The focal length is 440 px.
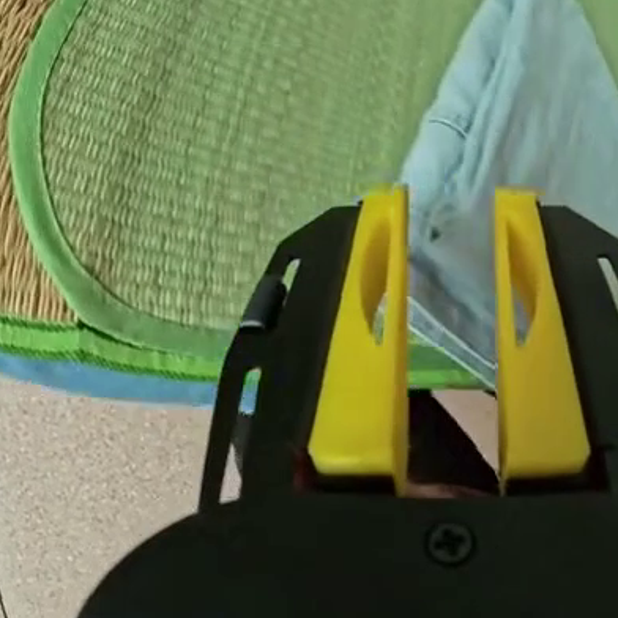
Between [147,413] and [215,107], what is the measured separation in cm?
109.9

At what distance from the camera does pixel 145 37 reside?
1.050ft

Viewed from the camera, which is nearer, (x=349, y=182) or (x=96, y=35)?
(x=96, y=35)

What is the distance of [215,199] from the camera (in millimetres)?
361

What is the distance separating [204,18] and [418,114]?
25.2 cm

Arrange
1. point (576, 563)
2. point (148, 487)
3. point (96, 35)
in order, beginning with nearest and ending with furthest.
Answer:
point (576, 563)
point (96, 35)
point (148, 487)

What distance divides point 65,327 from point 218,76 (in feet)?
0.77

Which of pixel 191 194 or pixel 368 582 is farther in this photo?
pixel 191 194

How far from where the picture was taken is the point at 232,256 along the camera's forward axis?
370 mm

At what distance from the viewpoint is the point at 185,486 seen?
52.61 inches

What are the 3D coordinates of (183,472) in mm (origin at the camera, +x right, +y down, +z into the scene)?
(-393, 490, 1331)

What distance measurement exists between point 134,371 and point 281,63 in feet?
0.95

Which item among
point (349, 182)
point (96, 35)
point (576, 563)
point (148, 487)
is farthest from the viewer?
point (148, 487)

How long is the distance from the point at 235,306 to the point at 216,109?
0.535 ft

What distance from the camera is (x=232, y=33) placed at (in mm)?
354

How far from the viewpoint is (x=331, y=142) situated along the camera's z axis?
1.334 feet

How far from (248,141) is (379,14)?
0.745 feet

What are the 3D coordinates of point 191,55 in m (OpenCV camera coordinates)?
(-0.112, -0.204, 0.341)

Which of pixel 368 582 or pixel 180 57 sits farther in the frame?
pixel 180 57

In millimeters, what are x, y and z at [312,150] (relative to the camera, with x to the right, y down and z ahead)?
(-1, -144, 398)

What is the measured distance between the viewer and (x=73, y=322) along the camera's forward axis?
0.32 m

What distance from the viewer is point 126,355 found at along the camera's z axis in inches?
13.24

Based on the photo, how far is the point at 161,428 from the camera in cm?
129.7
